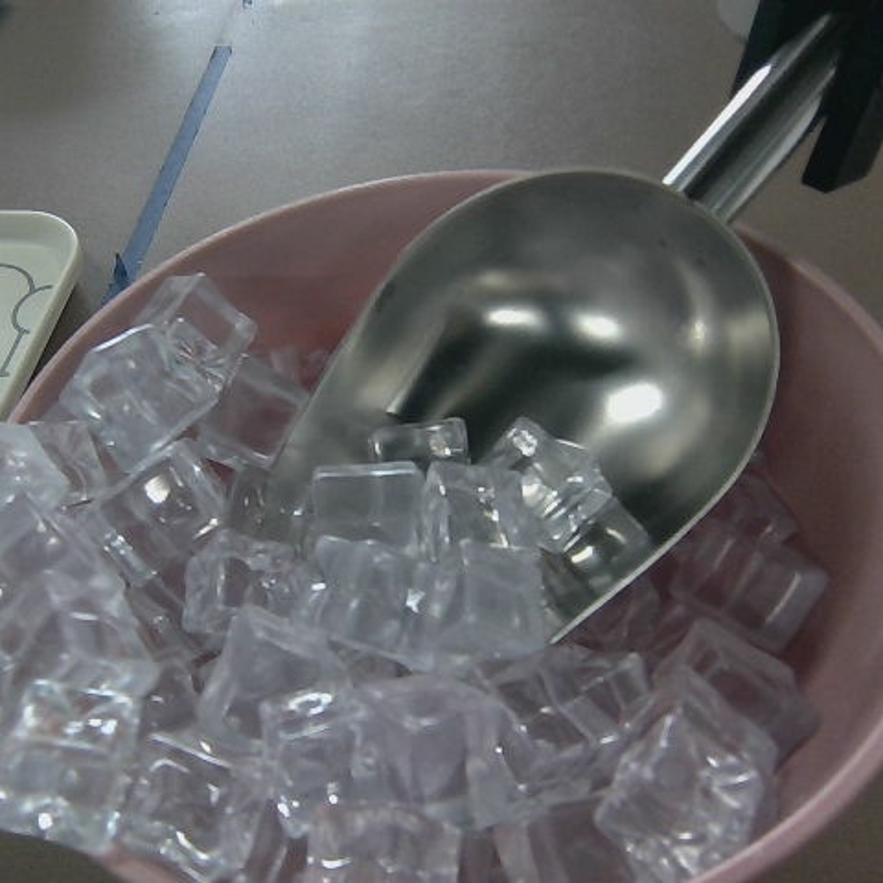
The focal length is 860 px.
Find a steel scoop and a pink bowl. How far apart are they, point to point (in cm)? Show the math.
Steel scoop: pixel (595, 304), depth ≈ 21.2 cm
Pink bowl: pixel (856, 449), depth ≈ 21.0 cm
Difference in the image plane ≈ 7.3 cm
Depth difference = 21.2 - 21.0 = 0.2 cm
Straight-line distance = √(difference in the image plane² + depth difference²) = √(7.3² + 0.2²) = 7.3 cm
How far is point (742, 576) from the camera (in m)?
0.20
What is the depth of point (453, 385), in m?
0.22
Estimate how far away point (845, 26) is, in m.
0.19
